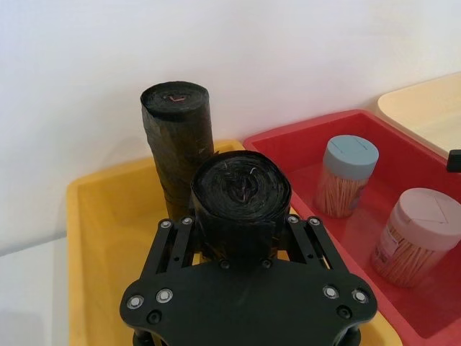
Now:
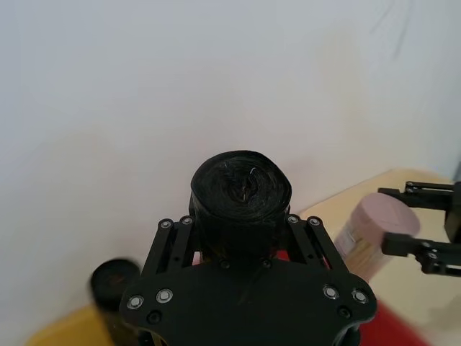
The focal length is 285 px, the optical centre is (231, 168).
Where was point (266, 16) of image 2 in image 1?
out of view
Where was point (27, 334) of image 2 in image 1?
[73, 169]
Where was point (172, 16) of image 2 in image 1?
out of view
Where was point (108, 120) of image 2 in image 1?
out of view
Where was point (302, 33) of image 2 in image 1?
out of view
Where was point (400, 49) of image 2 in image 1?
out of view
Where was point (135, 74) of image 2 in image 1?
out of view
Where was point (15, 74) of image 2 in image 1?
out of view
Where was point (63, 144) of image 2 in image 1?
out of view
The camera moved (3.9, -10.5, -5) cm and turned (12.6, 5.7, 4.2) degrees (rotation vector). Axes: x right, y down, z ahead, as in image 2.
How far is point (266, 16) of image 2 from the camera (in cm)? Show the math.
In image 1: out of view, so can't triangulate
Estimated depth ≈ 30.8 cm
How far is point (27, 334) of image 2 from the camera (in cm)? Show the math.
In image 1: (73, 169)
Lens distortion: small
Without the rotation = (73, 169) rotated by (-12.6, -5.7, -4.2) degrees = (31, 249)
Shift in y = 249 − 334 = -85 px
Pixels from centre = 249 − 168 = 81 px
Depth = (focal length × move down − pixels from centre × move ahead) ÷ shift = (285 × (-10.5) − 81 × (-5)) ÷ (-85) = (-2992.5 − (-405)) ÷ (-85) = -2587.5 ÷ (-85) = 30.4 cm
